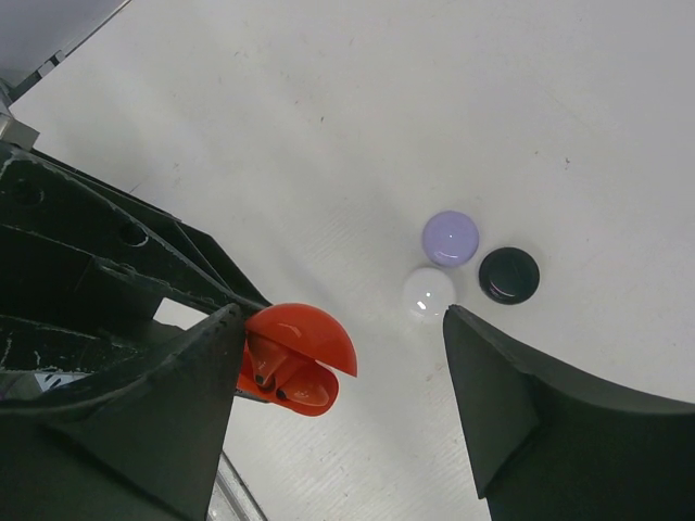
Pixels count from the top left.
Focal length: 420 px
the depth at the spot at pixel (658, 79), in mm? Around 376 mm.
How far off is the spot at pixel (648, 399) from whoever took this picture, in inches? About 3 in.
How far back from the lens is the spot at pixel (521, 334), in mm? I'd say 358 mm.
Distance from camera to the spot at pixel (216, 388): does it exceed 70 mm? Yes.
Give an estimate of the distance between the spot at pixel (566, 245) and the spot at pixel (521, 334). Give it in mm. Somewhere around 87 mm.
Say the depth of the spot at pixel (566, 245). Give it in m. Around 0.37 m.
